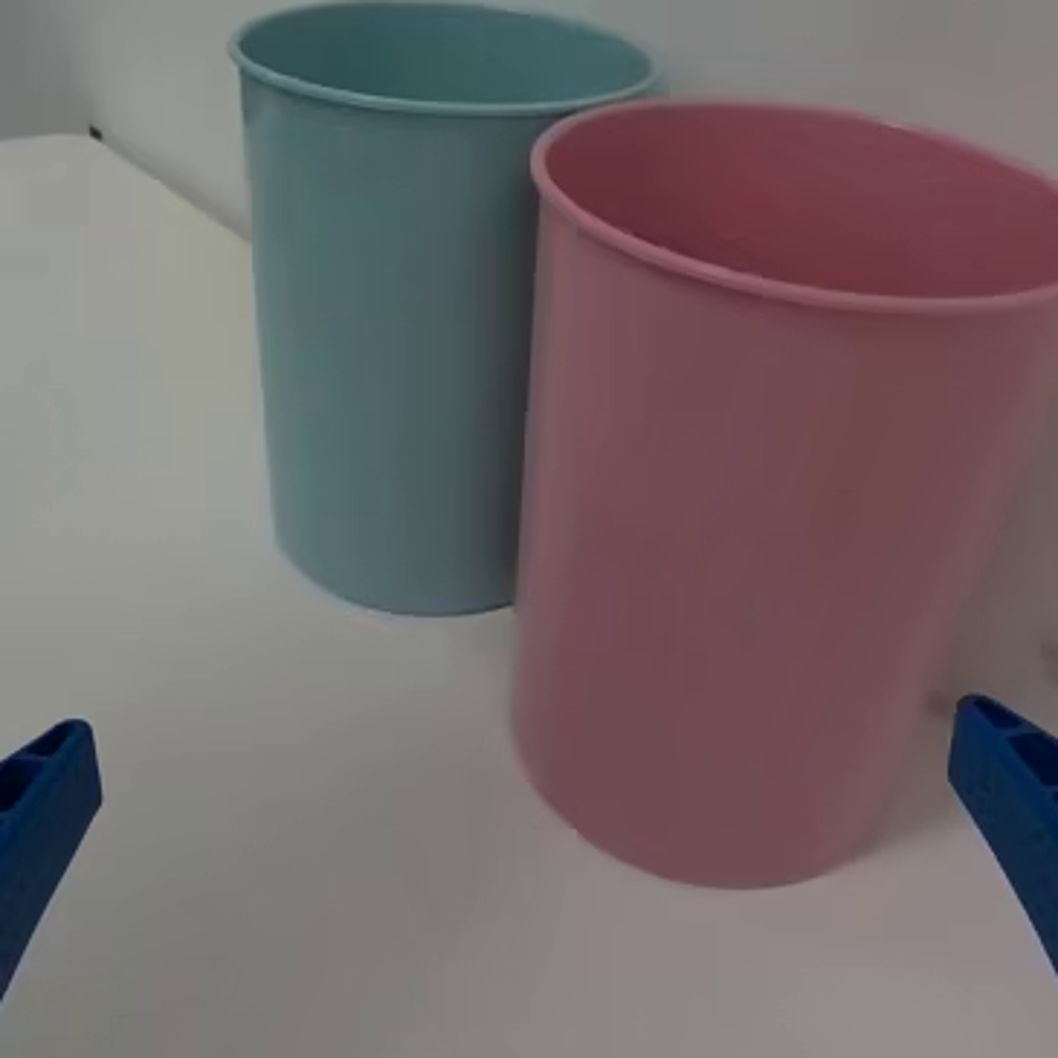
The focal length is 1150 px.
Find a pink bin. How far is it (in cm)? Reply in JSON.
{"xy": [775, 485], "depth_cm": 30.0}
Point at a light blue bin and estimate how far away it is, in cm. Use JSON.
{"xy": [413, 314], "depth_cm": 41.0}
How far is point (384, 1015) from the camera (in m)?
0.336
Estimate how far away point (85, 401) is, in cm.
61.4
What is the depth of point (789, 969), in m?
0.359
